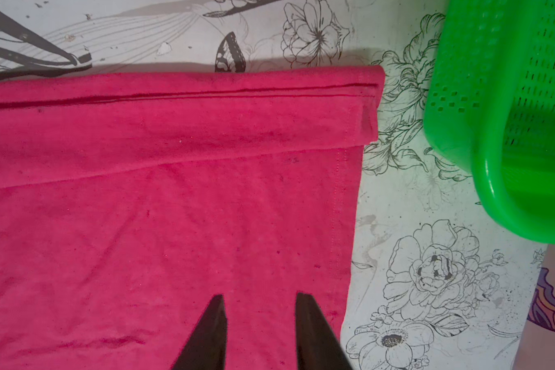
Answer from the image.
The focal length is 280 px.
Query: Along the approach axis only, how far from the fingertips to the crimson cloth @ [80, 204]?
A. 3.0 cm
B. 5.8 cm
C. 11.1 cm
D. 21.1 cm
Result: C
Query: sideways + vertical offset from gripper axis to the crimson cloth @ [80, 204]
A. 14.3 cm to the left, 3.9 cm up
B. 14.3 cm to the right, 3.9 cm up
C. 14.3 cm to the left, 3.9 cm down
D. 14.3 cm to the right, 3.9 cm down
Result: C
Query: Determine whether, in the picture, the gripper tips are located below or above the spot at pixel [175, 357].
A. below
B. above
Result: B
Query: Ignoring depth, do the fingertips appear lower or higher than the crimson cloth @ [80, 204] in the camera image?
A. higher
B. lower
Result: B
